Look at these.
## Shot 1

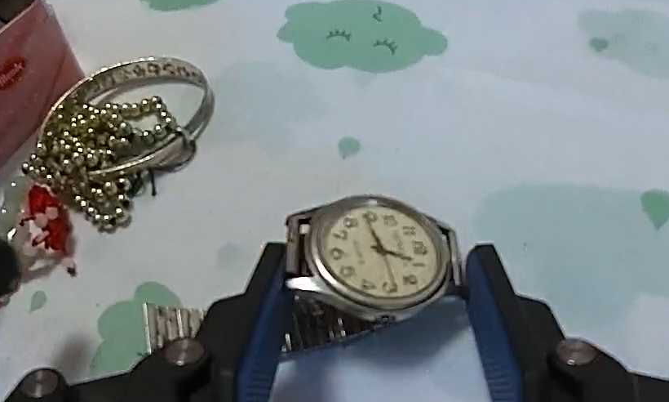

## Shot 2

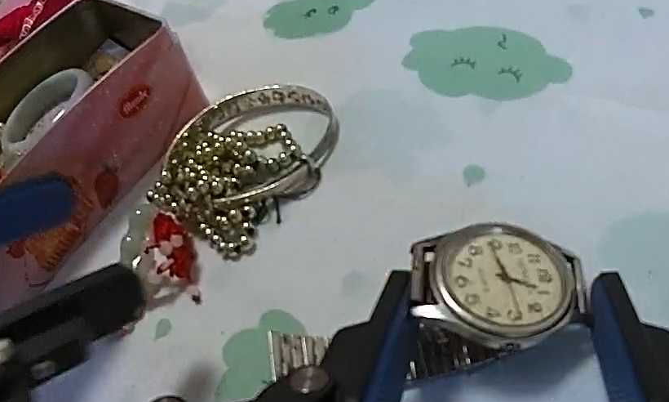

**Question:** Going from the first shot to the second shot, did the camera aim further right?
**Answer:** No

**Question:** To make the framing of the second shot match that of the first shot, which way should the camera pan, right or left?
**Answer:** Right

